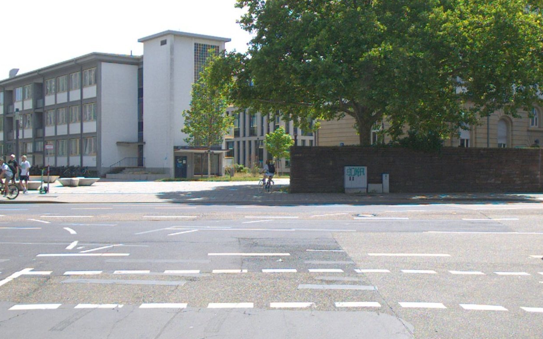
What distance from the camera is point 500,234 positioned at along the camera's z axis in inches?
616

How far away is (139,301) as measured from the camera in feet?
26.5

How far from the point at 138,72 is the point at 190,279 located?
63.7 meters

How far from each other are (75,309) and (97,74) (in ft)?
209

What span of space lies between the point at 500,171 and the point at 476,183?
4.97 ft

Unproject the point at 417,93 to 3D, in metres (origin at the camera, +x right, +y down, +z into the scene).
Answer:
(6.62, -3.30, 32.24)

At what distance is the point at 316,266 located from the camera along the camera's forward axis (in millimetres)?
10651

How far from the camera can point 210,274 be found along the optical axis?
9.92 metres

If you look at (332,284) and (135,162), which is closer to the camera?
(332,284)

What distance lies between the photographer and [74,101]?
241ft

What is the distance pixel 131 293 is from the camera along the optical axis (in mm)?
8518

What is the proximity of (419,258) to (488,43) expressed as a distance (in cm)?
2295

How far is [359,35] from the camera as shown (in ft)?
112

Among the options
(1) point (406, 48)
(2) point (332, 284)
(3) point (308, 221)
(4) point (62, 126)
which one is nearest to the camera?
(2) point (332, 284)

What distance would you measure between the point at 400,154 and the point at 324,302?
30350mm

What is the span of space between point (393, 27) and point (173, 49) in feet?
112

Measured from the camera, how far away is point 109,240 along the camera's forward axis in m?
14.3

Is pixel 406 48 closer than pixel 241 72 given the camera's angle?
Yes

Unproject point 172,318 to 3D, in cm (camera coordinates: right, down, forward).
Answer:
(-100, 143, 717)

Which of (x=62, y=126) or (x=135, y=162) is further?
(x=62, y=126)

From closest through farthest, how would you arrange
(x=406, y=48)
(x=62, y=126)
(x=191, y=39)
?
1. (x=406, y=48)
2. (x=191, y=39)
3. (x=62, y=126)

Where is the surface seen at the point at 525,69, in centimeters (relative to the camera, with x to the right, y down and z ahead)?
(1183, -444, 3292)

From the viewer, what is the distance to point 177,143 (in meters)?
66.3
